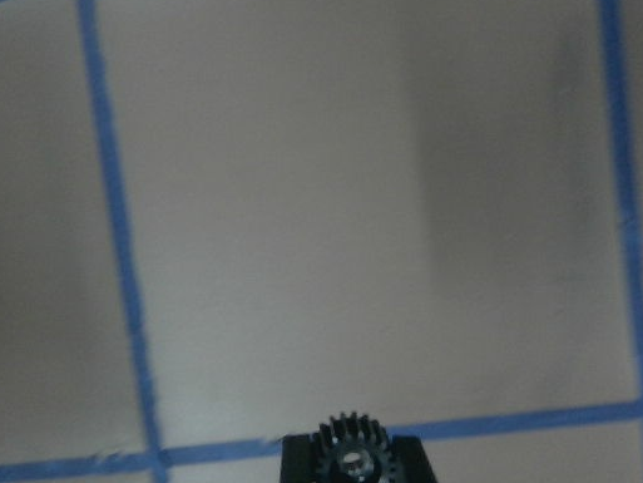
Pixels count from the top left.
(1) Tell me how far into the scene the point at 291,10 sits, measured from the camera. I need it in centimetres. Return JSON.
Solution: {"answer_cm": 27.6}
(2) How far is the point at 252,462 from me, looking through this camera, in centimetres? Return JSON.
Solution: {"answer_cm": 29.0}
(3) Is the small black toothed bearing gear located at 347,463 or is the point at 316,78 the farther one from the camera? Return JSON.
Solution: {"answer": "point at 316,78"}
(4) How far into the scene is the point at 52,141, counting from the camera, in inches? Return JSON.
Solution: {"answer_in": 11.1}
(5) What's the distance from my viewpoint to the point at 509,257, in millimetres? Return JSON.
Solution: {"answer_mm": 282}
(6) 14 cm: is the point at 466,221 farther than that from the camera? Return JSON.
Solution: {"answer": true}
